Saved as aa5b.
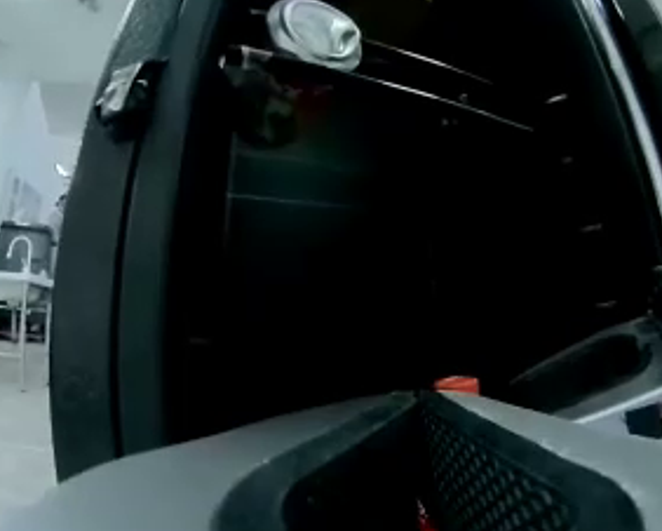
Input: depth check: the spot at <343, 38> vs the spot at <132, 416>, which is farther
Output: spot at <343, 38>
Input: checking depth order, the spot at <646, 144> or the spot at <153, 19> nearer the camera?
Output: spot at <153, 19>
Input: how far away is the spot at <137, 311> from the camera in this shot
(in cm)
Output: 11
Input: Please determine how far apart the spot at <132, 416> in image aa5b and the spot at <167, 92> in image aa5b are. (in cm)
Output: 11
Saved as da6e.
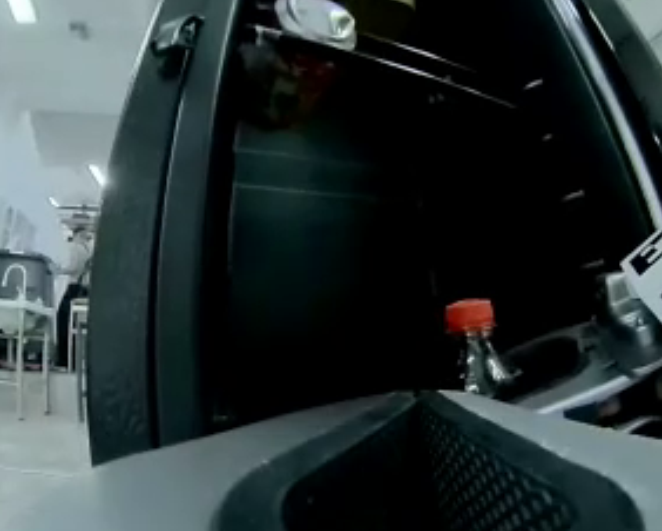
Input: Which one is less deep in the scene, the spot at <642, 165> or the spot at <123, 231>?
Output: spot at <123, 231>
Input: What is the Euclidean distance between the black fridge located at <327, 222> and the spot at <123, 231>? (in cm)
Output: 35
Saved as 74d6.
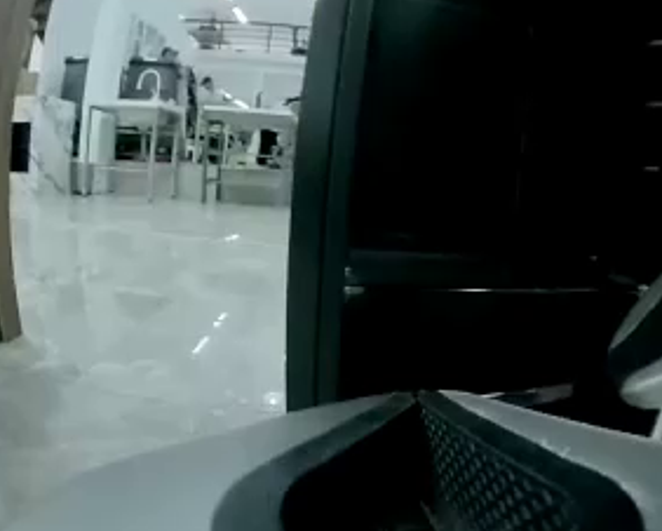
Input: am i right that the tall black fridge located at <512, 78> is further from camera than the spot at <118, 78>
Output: No.
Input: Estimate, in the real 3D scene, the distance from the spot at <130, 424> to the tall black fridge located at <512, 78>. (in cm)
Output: 77
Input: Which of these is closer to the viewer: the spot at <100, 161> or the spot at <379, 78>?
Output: spot at <379, 78>
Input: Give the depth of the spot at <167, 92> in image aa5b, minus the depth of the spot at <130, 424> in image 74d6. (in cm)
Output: -38
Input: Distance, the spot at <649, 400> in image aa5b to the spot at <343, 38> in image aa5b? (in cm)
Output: 26
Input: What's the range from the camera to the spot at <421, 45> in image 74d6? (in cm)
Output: 44
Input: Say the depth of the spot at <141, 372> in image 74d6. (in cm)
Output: 63
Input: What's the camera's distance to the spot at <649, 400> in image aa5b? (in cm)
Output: 12
